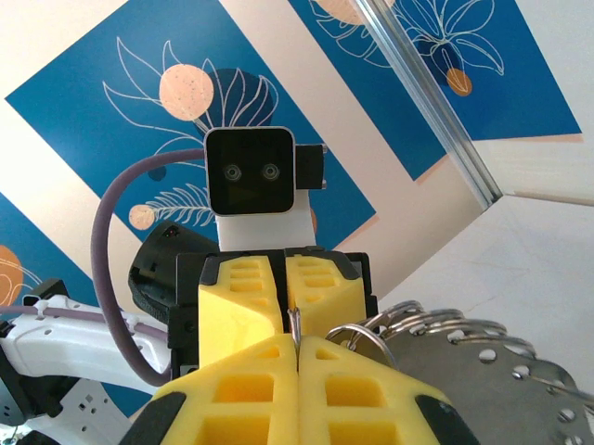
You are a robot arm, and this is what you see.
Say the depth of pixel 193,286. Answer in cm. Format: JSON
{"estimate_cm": 16.7}
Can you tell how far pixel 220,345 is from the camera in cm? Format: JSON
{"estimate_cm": 10.7}
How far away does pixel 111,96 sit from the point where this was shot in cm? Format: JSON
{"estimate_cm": 67.0}
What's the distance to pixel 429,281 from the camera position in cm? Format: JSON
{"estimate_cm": 70.6}
